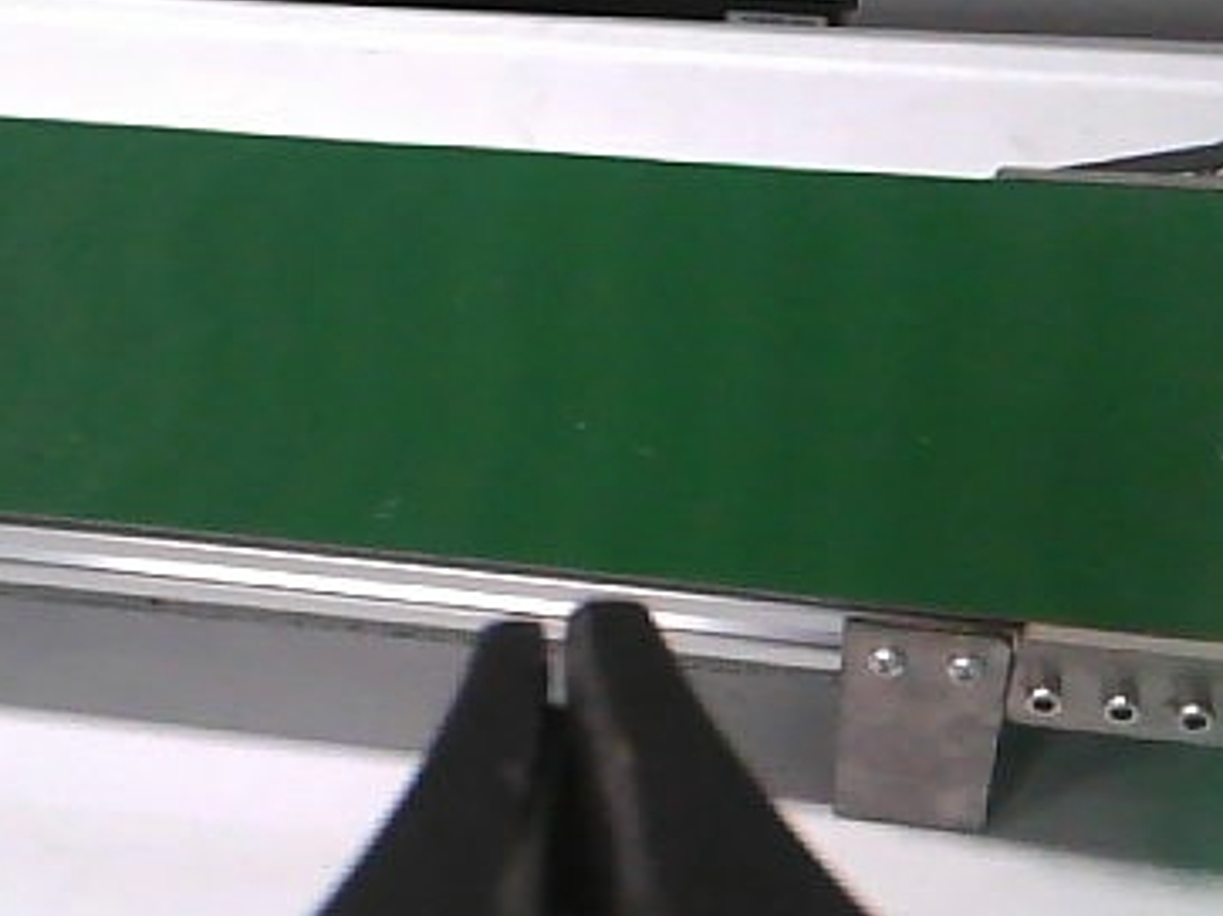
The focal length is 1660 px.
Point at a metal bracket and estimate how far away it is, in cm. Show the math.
Pixel: (920, 714)
Edges: (840, 717), (998, 730)
Size in the image = √((998 − 840)² + (730 − 717)²) = 159 px
Actual size ≈ 3.3 cm
Depth = focal length × actual size / size in the image = 1660 × 3.3 / 159 = 34.5 cm
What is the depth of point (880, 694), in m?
0.353
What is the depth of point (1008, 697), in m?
0.342
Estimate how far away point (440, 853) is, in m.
0.081
